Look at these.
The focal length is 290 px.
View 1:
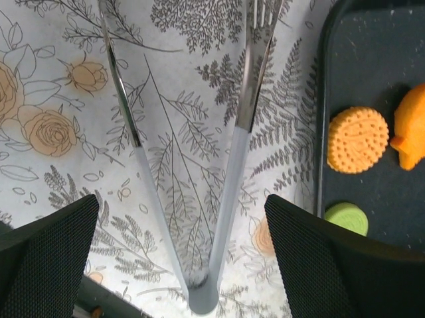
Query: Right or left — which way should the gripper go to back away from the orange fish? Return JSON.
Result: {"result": "left"}
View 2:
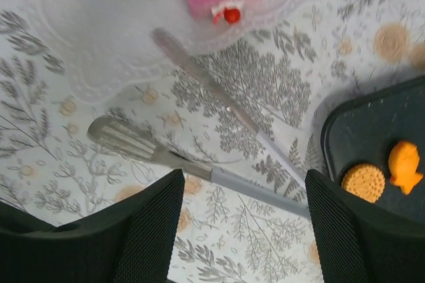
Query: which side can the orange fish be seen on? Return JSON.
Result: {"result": "right"}
